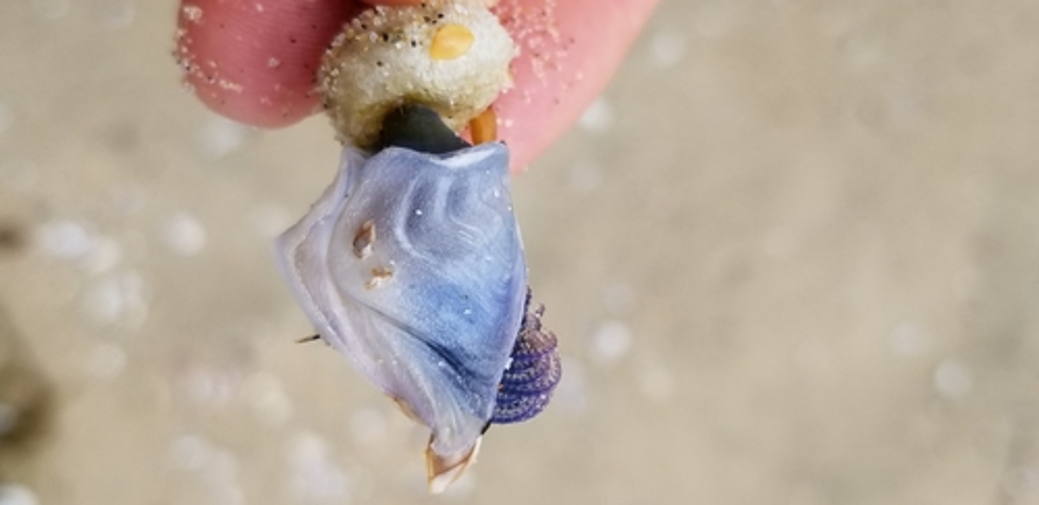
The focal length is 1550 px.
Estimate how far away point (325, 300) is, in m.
0.12
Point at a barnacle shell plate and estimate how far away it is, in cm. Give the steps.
Position in the image: (418, 281)
Endpoints: (381, 152), (464, 456)
Span in pixels = sqrt((464 - 381)^2 + (456 - 152)^2) = 315 px
True span ≈ 2.5 cm
Distance from the camera = focal length * true span / span in pixels = 1550 * 2.5 / 315 = 12.3 cm
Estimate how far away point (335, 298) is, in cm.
12.4
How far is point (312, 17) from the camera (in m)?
0.17
